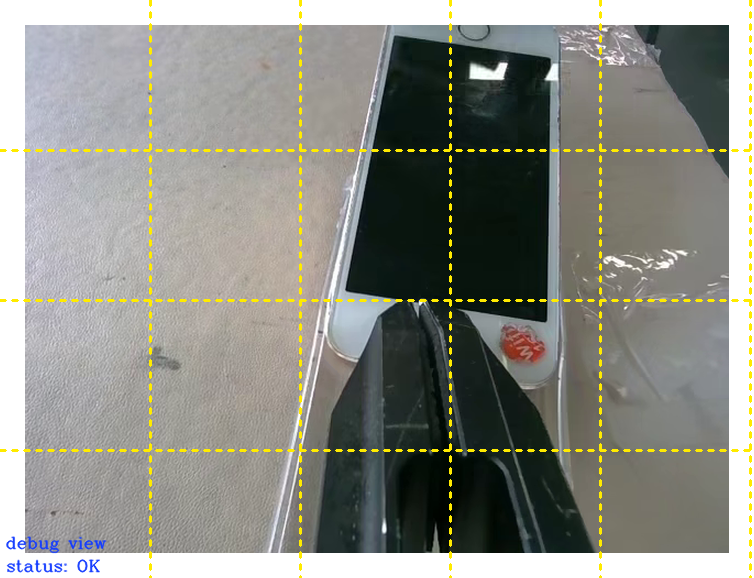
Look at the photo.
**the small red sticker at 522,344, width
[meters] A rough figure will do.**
0.01

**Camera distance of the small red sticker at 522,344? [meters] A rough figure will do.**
0.10

